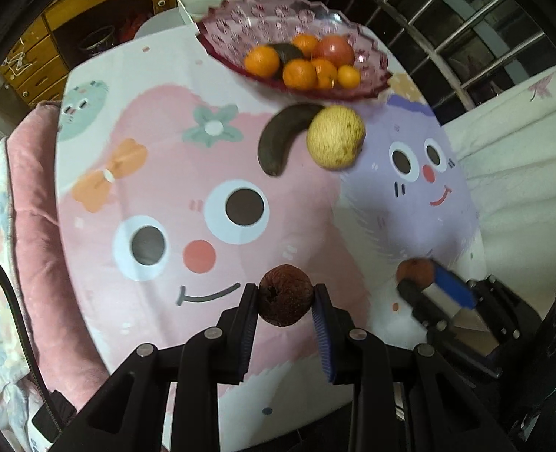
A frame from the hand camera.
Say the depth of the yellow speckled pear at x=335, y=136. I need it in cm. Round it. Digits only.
21
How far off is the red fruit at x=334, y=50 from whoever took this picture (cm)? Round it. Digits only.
23
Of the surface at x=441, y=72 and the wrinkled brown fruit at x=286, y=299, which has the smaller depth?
wrinkled brown fruit at x=286, y=299
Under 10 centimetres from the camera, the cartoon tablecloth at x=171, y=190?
no
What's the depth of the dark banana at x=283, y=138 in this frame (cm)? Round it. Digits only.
24
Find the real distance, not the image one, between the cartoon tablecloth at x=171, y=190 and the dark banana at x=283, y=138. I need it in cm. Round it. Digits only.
13
